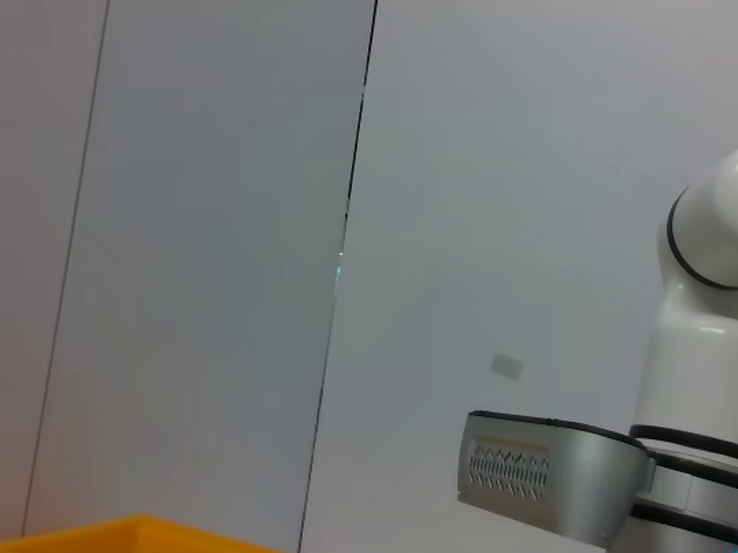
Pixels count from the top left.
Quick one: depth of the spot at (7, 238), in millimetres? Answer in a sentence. Relative to the camera, the spot at (7, 238) sits at a depth of 499 millimetres.
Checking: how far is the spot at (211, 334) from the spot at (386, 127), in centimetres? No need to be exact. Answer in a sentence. Measured in 3D, the distance from the spot at (211, 334) to the spot at (386, 127) is 34 centimetres.
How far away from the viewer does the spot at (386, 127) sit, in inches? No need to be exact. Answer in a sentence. In camera coordinates, the spot at (386, 127) has a depth of 36 inches.
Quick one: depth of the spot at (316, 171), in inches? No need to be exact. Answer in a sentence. The distance between the lens and the spot at (316, 171) is 34 inches.
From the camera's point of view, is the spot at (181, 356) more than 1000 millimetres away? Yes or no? no
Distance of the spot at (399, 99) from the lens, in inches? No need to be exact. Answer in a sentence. The distance between the lens and the spot at (399, 99) is 36 inches.
